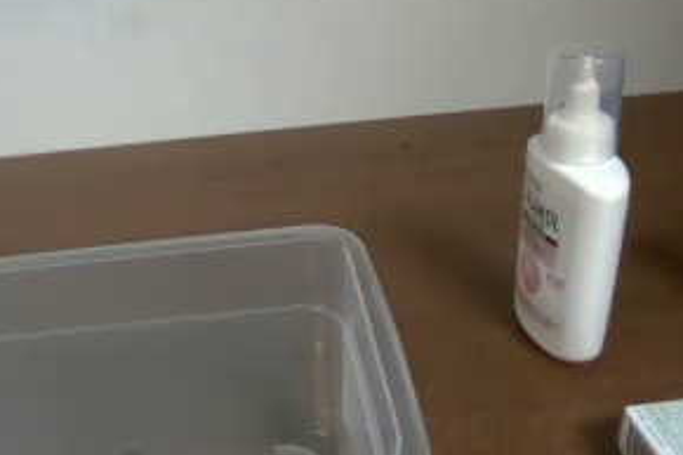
Operator: if the fingers only open to 20 mm, is the white bottle too wide for them? Format: JSON
Robot: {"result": true}
Operator: With the container at (137, 406) as the goal, is the required motion of the white bottle to the left or to the right in the image? Format: JSON
Robot: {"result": "left"}
Operator: vertically in the picture, does the white bottle go down or up to reach the container at (137, 406)? Format: JSON
Robot: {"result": "down"}
